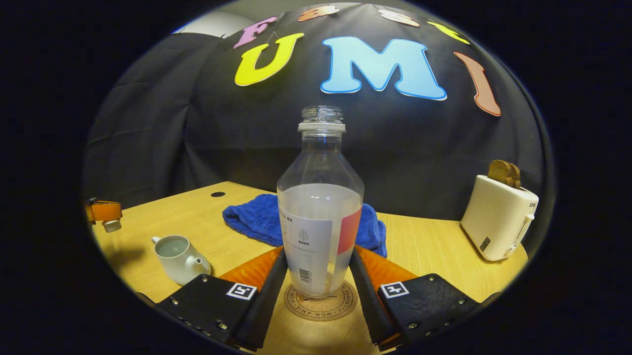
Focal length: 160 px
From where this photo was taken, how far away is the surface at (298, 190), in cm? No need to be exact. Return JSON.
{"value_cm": 9}
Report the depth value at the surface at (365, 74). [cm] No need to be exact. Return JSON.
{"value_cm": 35}
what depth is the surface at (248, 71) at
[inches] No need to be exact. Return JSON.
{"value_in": 18}
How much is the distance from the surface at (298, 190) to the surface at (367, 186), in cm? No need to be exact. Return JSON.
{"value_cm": 37}
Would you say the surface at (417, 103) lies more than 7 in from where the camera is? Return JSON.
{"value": true}
